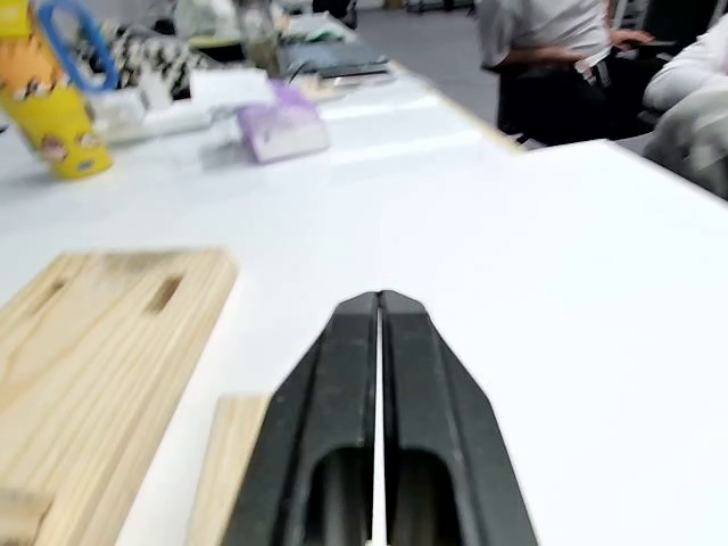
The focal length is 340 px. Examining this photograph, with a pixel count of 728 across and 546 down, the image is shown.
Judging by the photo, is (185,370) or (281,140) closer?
(185,370)

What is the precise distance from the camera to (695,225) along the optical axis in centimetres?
27.2

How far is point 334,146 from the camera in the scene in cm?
44.8

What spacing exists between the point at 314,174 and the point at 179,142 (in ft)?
0.823

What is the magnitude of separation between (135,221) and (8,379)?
0.202 metres

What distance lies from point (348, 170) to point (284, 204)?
3.65 inches

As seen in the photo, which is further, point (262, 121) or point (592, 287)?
point (262, 121)

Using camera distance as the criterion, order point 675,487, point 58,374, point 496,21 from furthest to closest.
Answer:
point 496,21
point 58,374
point 675,487

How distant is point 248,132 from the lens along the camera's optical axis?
407mm

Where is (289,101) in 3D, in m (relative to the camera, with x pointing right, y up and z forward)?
(-0.097, 0.223, 0.413)

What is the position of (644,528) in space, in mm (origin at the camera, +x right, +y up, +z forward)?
(106, -94, 133)

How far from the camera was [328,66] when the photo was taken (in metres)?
0.759

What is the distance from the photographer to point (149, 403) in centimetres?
16.5

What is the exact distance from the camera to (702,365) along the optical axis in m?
0.182

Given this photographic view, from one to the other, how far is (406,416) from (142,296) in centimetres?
21.6

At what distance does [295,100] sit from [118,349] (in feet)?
1.162

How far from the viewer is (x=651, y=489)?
14.3 cm

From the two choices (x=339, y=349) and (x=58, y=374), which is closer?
(x=339, y=349)

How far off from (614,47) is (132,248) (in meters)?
1.545

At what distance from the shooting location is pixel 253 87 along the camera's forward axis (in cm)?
41.8

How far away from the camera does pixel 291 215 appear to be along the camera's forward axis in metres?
0.326

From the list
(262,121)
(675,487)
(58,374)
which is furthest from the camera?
(262,121)

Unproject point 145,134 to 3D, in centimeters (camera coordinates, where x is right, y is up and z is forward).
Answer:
(-33.0, 22.4, 50.5)
